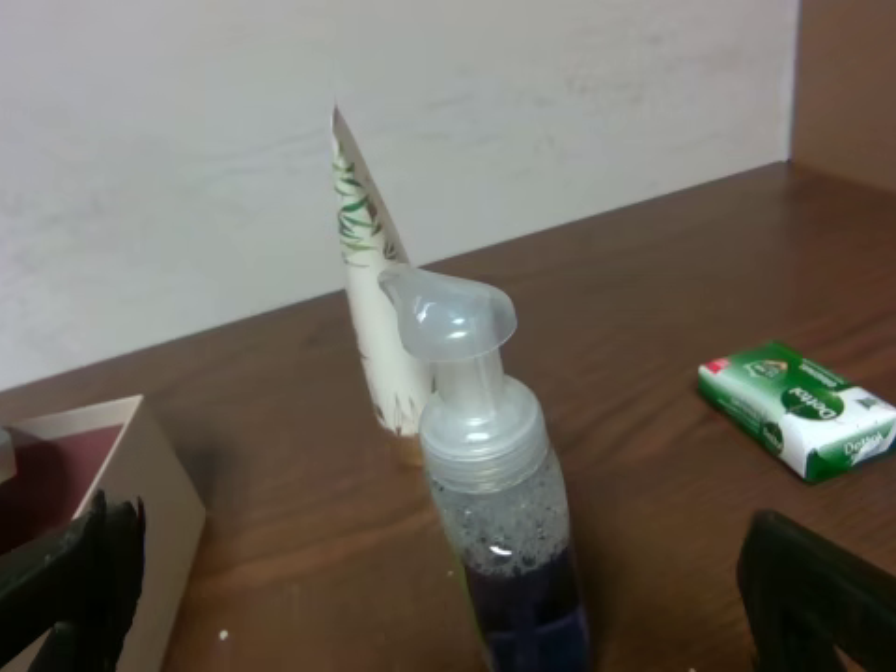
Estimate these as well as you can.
fingertip distance (the green packet near (x=814, y=419)) - 11 inches
